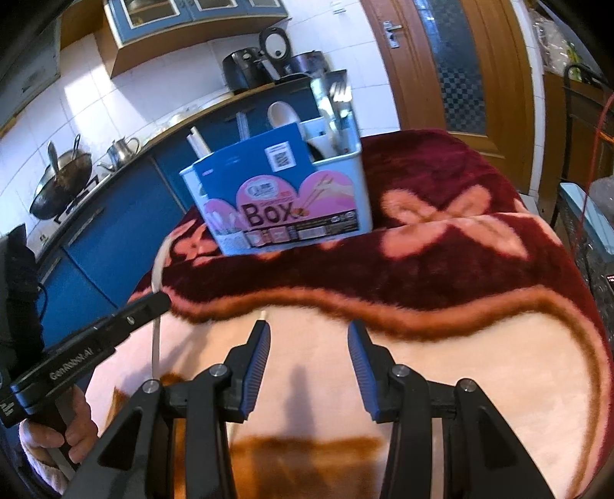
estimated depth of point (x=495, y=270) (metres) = 0.14
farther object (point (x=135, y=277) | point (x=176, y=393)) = point (x=135, y=277)
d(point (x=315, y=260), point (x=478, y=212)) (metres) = 0.19
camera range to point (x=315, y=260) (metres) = 0.22
